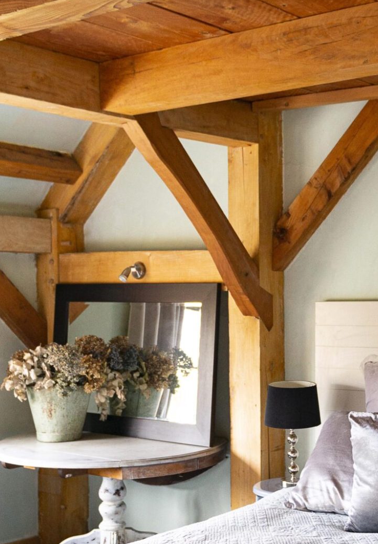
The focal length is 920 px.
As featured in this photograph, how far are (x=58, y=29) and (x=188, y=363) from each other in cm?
186

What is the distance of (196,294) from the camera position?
4384 mm

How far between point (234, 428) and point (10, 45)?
193cm

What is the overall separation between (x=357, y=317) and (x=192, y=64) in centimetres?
132

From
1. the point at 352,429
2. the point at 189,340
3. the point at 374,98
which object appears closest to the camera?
the point at 352,429

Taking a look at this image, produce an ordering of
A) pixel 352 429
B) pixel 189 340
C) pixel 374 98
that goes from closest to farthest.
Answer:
pixel 352 429 → pixel 374 98 → pixel 189 340

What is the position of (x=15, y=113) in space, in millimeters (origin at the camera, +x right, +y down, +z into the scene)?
(-809, -746, 4469)

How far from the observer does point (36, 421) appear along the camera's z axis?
178 inches

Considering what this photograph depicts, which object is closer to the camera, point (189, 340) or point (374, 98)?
point (374, 98)

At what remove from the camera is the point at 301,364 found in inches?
163

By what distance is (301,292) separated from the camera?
4.14 meters

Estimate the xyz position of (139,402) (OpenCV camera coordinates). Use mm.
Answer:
(-241, 650, 4603)

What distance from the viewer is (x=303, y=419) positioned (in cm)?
362

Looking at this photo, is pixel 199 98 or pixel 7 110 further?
pixel 7 110

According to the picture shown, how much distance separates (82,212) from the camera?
510cm

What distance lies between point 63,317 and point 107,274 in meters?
0.39

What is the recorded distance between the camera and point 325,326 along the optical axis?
3.99 m

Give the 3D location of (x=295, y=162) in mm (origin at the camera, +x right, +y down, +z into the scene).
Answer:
(487, -497, 4164)

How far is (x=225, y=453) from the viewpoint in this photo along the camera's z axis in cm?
428

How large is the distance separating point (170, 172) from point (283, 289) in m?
0.87

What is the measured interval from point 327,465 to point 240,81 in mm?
1362

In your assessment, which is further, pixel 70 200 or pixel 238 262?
pixel 70 200

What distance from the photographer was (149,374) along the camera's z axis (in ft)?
14.6
